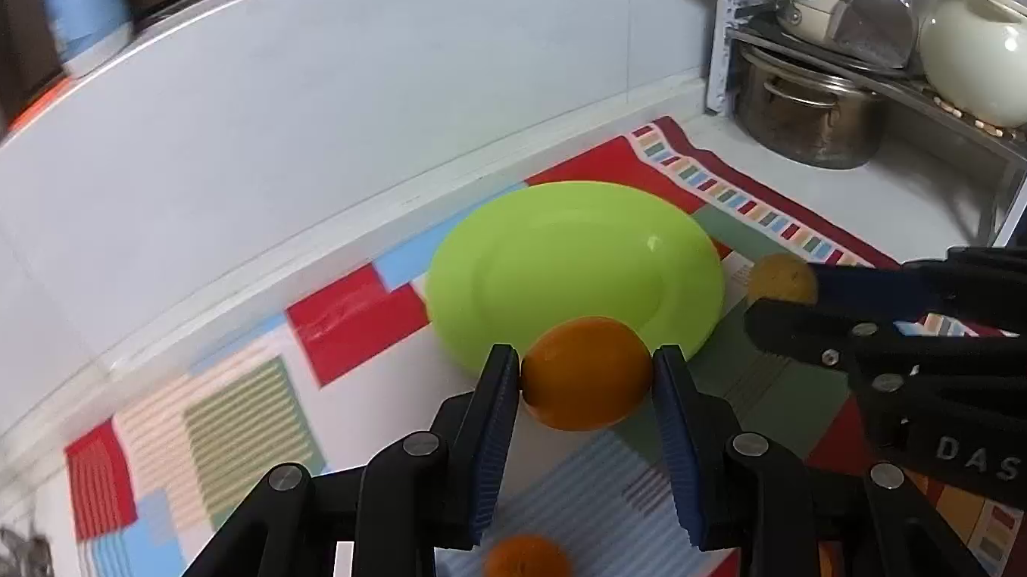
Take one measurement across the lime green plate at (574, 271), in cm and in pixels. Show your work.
Real span ≈ 22.2 cm
Edges: (425, 284), (720, 262)
Apparent span = √((720 - 425)² + (284 - 262)²) = 296 px
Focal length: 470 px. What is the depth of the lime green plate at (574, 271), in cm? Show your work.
Distance = focal length × real span / apparent span = 470 × 22.2 / 296 = 35.2 cm
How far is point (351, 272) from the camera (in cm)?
34.4
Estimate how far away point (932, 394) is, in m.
0.074
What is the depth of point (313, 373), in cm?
28.8
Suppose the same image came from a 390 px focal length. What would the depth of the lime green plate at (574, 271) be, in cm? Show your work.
Distance = focal length × real span / apparent span = 390 × 22.2 / 296 = 29.2 cm
